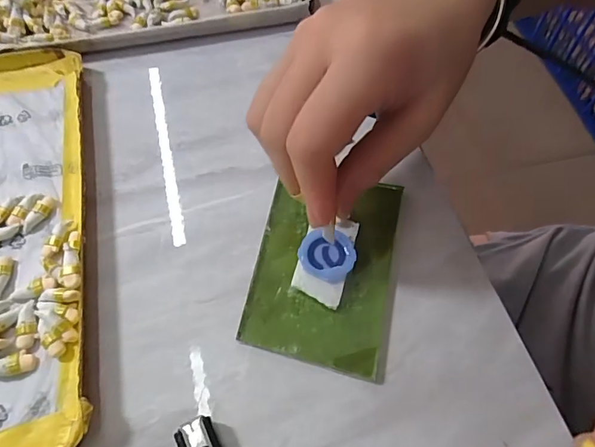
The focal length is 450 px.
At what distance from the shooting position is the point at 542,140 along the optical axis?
1178 millimetres

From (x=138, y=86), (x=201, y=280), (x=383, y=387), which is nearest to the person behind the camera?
(x=383, y=387)

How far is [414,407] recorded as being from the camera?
0.20 meters

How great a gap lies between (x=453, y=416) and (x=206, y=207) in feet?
0.52

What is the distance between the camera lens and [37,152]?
0.840 feet

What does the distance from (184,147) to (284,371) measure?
0.14 m

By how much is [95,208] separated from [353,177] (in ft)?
0.47

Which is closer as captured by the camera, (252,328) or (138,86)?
(252,328)

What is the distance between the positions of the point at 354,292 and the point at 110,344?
0.12 metres

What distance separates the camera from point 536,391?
0.20 meters

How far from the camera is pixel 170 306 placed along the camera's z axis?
0.714ft

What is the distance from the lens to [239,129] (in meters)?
0.27

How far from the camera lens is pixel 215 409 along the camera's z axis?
7.65 inches

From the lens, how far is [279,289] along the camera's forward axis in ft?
0.71

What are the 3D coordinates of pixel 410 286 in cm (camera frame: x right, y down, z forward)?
(5.6, 3.1, 22.4)

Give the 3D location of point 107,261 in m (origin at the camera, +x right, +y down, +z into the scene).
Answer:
(-0.096, 0.019, 0.229)

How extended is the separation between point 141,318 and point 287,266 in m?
0.07

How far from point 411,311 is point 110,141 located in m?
0.20

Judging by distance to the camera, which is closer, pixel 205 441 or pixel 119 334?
pixel 205 441

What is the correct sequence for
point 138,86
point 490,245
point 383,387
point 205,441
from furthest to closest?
point 490,245
point 138,86
point 383,387
point 205,441

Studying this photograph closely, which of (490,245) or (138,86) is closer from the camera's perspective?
(138,86)

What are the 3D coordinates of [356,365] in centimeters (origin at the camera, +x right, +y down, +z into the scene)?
(2.6, 6.3, 20.1)

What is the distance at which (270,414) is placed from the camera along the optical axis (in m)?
0.19
